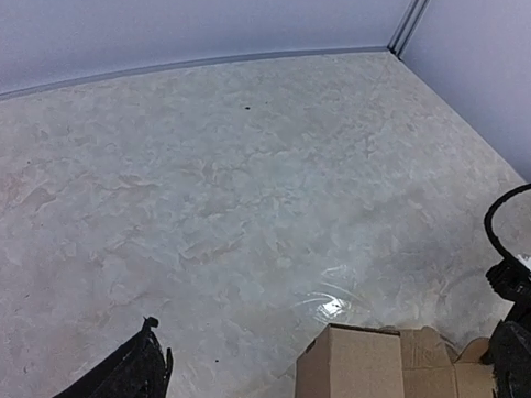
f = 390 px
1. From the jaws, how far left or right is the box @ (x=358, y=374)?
Lining my fingers up with the box @ (x=358, y=374) takes a sideways move of 2.6cm right.
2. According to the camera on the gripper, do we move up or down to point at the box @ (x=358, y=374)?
To line up on the box @ (x=358, y=374), the camera view shows the gripper should go down.
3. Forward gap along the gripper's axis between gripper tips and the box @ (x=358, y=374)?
The approach depth from the fingertips to the box @ (x=358, y=374) is about 9.4cm.
